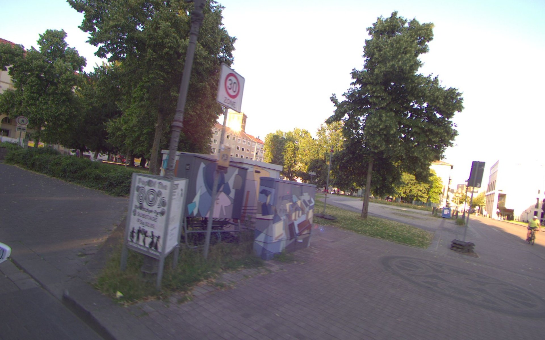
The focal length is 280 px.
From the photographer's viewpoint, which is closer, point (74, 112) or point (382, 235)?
point (382, 235)

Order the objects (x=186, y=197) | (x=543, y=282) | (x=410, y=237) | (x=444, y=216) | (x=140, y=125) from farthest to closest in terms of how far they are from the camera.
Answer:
(x=444, y=216) → (x=140, y=125) → (x=410, y=237) → (x=543, y=282) → (x=186, y=197)

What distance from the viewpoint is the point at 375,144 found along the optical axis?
10945mm

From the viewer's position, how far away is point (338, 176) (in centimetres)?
1405

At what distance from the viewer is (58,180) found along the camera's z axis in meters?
13.2

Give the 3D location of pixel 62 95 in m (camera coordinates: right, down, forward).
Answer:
(-24.46, -9.19, 32.47)

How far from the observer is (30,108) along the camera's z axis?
1090 inches

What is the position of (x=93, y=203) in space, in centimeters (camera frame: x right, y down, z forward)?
(-544, 77, 844)

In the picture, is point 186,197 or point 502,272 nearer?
point 186,197

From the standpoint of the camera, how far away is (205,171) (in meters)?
4.92

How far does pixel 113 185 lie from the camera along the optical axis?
11269 millimetres

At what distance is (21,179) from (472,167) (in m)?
17.5

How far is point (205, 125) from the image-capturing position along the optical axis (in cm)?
1719

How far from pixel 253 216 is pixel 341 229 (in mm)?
4325

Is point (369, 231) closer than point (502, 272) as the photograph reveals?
No

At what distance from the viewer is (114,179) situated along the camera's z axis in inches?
440

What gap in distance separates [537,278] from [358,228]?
474cm

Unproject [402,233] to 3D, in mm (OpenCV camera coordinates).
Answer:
(4963, 2047, 10764)

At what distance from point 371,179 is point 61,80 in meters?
31.8

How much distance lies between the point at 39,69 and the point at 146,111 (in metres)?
17.5

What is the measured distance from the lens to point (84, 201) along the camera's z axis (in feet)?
28.9

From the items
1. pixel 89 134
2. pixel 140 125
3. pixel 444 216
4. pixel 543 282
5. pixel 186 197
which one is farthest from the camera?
pixel 89 134

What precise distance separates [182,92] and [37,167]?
1714 centimetres
